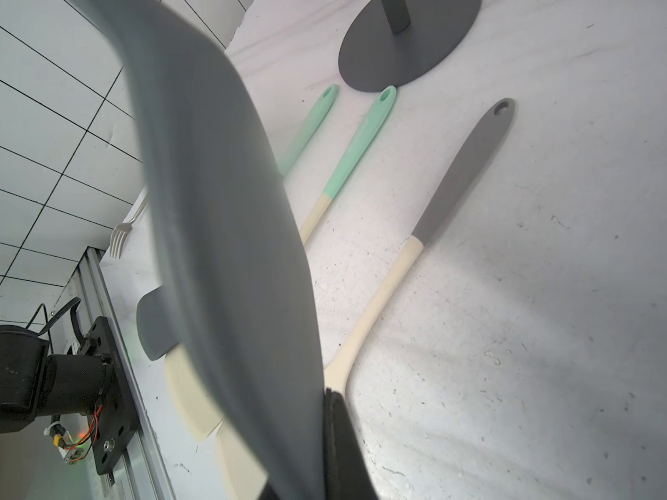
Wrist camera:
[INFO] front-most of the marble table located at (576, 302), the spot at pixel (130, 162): The marble table located at (576, 302).
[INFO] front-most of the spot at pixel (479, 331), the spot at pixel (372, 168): The spot at pixel (479, 331).
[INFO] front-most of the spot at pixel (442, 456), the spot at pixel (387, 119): The spot at pixel (442, 456).
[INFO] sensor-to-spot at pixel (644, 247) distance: 6.0 in.
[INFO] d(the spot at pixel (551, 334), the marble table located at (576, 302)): 0.8 in.
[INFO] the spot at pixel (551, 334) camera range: 6.3 in.
